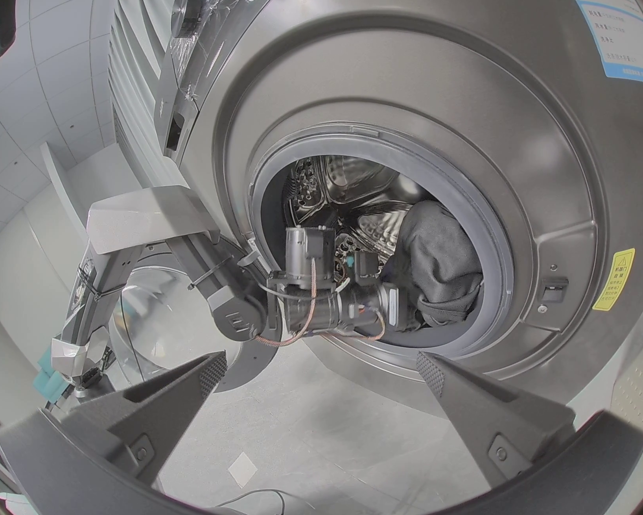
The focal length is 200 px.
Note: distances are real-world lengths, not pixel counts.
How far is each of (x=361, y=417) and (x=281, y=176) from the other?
617 mm

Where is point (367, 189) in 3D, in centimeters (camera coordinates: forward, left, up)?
(47.7, -11.2, 16.6)

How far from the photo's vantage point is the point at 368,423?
45.4cm

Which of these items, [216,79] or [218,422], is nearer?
[216,79]

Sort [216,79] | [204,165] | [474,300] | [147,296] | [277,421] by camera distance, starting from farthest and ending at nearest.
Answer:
[277,421] → [147,296] → [204,165] → [474,300] → [216,79]

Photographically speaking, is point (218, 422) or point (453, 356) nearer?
point (453, 356)

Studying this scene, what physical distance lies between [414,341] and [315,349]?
0.352 meters

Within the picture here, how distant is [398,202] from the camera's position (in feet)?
1.468

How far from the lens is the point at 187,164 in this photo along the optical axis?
29.8 centimetres

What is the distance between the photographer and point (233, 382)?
0.423 m

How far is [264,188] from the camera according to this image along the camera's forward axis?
21.6 cm

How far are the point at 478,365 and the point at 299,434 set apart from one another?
0.560 metres

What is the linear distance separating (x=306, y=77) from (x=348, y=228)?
0.492m

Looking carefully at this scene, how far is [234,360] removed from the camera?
0.396 meters

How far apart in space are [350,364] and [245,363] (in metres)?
0.245

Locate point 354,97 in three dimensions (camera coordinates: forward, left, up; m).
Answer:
(0.110, -0.022, 0.103)

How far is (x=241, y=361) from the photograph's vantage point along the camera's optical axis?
40.4 centimetres

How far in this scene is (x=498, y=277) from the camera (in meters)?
0.121

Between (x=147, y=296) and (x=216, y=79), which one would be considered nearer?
(x=216, y=79)

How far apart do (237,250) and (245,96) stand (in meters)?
0.251

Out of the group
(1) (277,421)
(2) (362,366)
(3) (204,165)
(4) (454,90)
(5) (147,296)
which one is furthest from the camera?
(1) (277,421)

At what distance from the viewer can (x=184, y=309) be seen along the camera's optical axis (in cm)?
34.4

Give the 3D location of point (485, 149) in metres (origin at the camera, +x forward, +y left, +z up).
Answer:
(0.087, -0.092, 0.060)
